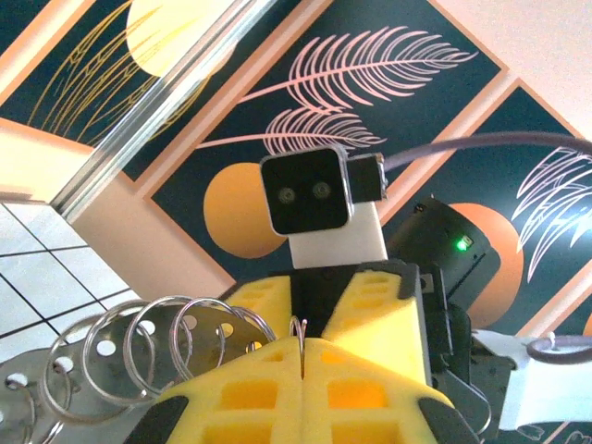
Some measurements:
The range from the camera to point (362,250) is 18.7 centimetres.
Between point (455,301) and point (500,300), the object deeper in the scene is point (500,300).
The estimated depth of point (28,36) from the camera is 40.3 centimetres.
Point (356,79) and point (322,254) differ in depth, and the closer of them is point (322,254).
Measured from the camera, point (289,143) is 67.4 centimetres away.
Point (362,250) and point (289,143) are 51.5 centimetres apart.
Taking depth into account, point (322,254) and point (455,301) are 12.0 centimetres apart.
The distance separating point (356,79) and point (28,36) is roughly 48.8 centimetres.
